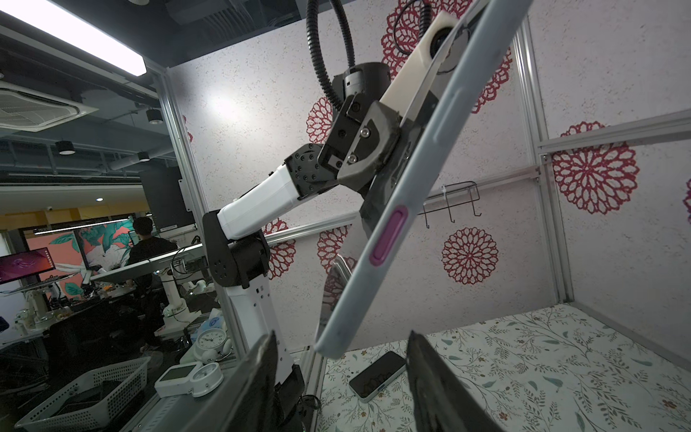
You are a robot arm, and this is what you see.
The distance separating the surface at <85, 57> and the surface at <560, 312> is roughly 51.1 inches.
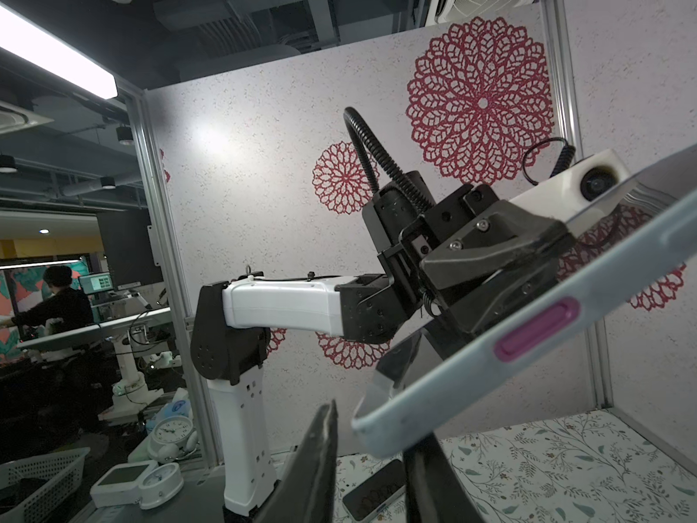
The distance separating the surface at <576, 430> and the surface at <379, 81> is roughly 35.1 inches.
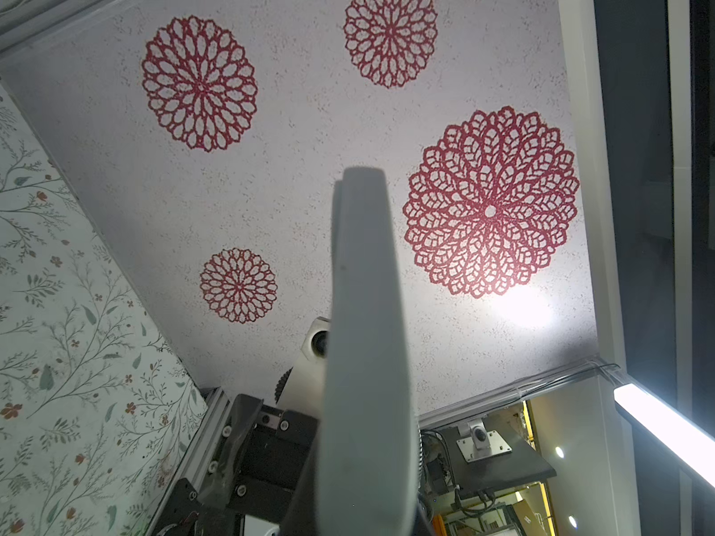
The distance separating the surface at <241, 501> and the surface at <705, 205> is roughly 89.1 inches.
